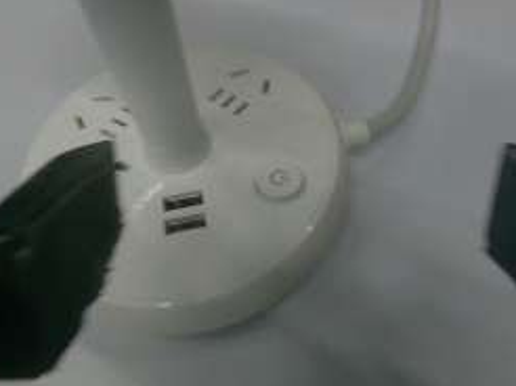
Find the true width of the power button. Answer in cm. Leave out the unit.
1.5
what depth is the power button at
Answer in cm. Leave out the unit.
15.3
